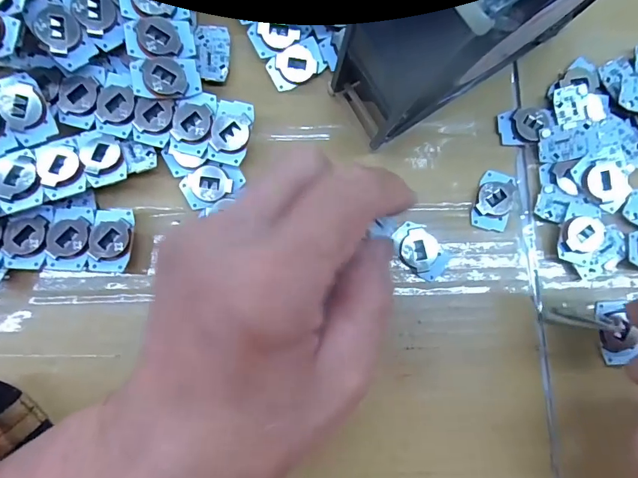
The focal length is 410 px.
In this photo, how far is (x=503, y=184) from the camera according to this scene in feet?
0.672

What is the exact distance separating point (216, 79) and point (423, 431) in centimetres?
19.9

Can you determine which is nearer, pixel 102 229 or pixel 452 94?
pixel 102 229

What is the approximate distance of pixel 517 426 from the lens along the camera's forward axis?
0.197 meters

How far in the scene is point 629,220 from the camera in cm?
20.5

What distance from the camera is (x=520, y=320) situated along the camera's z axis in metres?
0.204

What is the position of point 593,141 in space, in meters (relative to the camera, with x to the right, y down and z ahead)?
(0.136, -0.049, 0.205)

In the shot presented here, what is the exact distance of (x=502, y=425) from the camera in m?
0.198

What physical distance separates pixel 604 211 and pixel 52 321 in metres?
0.275

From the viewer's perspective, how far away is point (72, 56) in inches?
7.31

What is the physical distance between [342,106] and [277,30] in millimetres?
49

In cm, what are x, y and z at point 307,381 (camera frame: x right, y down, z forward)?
(-0.3, 4.3, 12.6)

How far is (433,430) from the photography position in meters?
0.196

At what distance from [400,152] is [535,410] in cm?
14.1

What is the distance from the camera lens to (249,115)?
19.5 cm

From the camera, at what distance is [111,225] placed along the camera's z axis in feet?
0.615

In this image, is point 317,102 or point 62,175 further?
point 317,102

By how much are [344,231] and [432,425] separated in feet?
0.409

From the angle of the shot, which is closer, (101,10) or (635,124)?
(101,10)

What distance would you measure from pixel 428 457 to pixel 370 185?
136 millimetres

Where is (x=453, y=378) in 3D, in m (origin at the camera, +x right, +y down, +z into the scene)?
(0.065, 0.068, 0.201)
